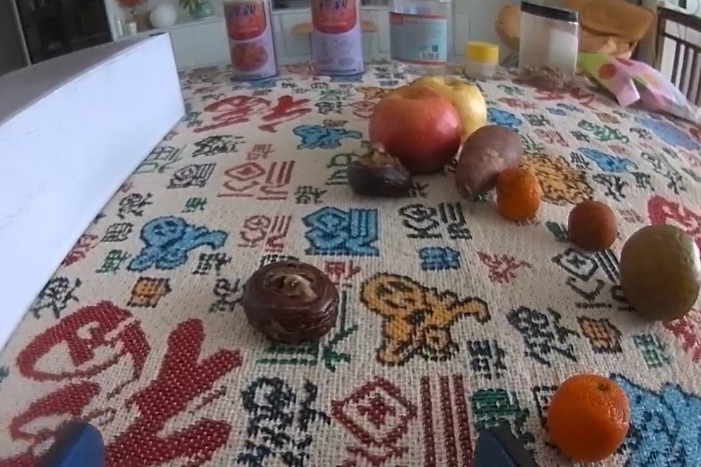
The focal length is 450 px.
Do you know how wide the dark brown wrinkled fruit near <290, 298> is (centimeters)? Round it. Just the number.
4

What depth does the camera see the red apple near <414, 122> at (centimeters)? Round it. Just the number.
27

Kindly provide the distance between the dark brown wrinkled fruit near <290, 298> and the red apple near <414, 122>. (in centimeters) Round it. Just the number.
16

